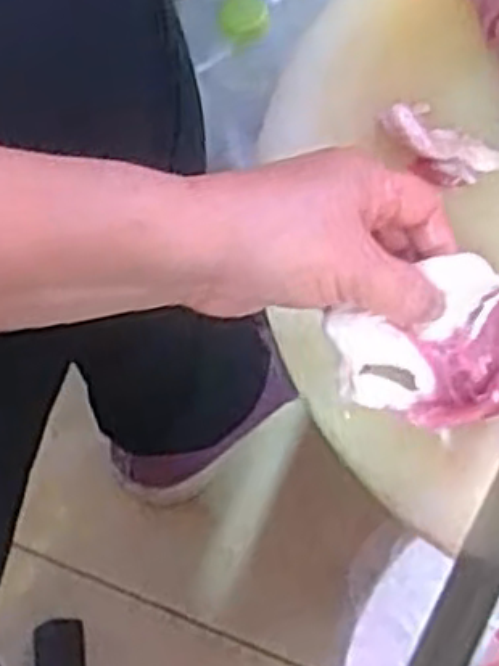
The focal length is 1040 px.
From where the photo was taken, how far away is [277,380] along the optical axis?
0.718 meters

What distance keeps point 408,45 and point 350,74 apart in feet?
0.115

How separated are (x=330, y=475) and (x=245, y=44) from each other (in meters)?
0.303

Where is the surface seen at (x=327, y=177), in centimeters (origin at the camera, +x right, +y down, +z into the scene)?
(3.0, -5.9, 39.0)

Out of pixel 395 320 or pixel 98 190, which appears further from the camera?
pixel 395 320

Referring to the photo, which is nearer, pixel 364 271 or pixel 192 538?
pixel 364 271

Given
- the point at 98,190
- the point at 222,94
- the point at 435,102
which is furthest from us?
the point at 222,94

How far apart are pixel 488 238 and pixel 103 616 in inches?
16.70

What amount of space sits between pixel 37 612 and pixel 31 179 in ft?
1.536

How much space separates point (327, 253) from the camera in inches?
14.89

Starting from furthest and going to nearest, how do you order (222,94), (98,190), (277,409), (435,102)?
(277,409) → (222,94) → (435,102) → (98,190)

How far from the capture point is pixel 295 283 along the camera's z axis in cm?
38.2

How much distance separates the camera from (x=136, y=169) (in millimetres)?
377

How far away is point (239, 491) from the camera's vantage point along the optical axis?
2.499ft

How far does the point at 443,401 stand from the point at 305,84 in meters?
0.215

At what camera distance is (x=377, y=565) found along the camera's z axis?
506mm

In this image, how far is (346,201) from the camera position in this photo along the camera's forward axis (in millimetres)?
388

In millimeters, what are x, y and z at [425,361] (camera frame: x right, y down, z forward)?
(72, 11, 419)

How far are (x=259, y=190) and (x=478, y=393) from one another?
13.4 cm

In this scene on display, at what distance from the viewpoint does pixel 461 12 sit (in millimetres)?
537

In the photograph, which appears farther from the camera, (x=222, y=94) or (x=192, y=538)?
(x=192, y=538)

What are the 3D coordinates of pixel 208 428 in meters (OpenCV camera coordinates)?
(-0.026, 0.062, 0.689)

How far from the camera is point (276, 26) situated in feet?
2.180
